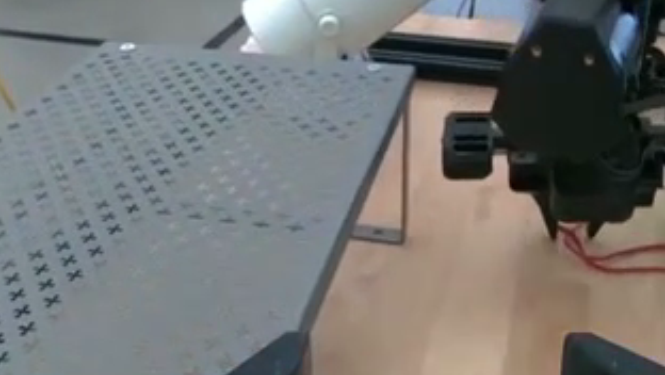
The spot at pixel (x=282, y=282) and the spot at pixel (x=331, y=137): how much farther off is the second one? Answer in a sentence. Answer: From the viewpoint, the spot at pixel (x=331, y=137) is farther than the spot at pixel (x=282, y=282) by approximately 92 millimeters.
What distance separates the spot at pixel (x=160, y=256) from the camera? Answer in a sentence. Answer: The image puts the spot at pixel (x=160, y=256) at a depth of 292 millimeters.
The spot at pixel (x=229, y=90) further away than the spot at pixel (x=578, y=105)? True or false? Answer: True
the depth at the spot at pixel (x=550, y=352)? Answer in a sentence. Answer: The distance from the camera to the spot at pixel (x=550, y=352) comes out to 410 millimeters.
